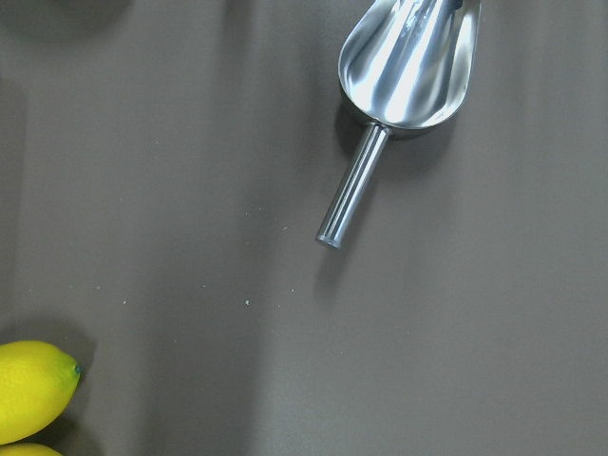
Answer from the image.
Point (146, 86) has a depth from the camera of 36.6cm.
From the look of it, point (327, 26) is 36.8cm from the camera.
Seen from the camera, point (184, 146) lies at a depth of 36.1cm.
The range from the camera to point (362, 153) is 30.9cm.
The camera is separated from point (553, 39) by 36.3cm.
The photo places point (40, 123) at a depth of 36.5cm.
